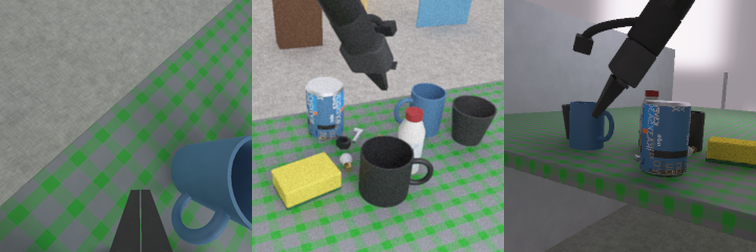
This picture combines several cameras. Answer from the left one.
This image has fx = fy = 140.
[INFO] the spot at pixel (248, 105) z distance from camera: 219 mm
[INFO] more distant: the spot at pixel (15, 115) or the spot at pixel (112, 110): the spot at pixel (15, 115)
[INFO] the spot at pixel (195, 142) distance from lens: 193 mm
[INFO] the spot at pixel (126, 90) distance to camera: 919 mm
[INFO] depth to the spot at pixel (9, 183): 746 mm
